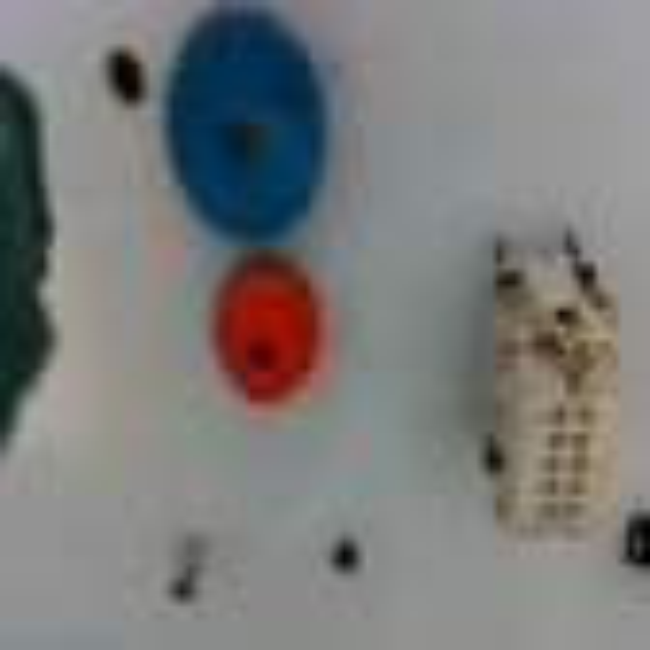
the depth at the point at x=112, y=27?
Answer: 22.8 centimeters
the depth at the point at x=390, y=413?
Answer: 27.0 centimeters
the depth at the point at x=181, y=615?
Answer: 32.4 centimeters
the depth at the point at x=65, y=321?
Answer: 27.4 centimeters
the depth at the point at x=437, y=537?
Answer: 29.1 centimeters
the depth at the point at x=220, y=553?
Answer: 30.6 centimeters
